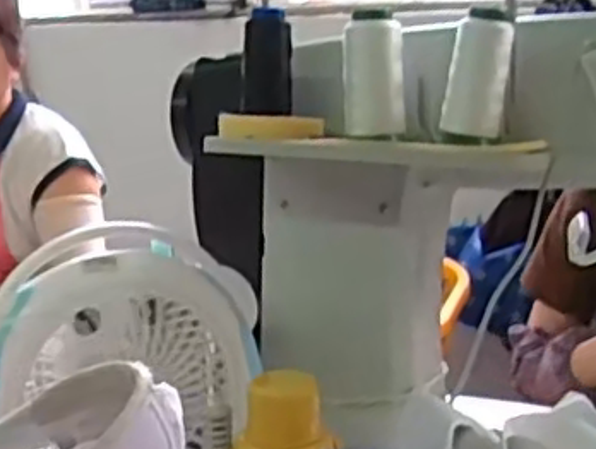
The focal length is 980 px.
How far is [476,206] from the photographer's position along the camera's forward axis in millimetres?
2131

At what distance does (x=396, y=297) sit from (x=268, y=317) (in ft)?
0.430

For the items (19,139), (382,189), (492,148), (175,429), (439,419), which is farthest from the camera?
(19,139)

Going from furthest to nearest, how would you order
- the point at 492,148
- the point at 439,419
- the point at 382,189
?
1. the point at 382,189
2. the point at 492,148
3. the point at 439,419

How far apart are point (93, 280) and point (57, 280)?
30 millimetres

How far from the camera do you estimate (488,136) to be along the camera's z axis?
2.609ft

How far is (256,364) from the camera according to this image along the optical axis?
0.886 meters

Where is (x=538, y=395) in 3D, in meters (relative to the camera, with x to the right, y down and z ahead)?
(0.298, 0.211, 1.219)

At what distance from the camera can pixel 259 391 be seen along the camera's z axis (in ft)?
2.485

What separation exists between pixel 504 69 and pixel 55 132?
1041mm

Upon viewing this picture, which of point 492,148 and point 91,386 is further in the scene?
point 492,148

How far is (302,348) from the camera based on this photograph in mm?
940

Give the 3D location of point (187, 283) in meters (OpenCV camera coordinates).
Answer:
(-0.095, 0.051, 0.845)

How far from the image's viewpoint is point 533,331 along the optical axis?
50.65 inches

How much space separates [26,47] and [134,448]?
2.579m

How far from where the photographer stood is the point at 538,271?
1290mm

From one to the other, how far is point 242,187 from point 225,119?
0.114m

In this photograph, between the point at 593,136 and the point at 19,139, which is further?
the point at 19,139

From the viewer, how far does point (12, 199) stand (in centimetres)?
164.4

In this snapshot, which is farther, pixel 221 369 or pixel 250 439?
pixel 221 369

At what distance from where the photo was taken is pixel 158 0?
8.821 ft

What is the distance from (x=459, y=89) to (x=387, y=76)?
0.067 metres

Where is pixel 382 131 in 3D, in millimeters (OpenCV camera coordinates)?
(73, -80, 836)
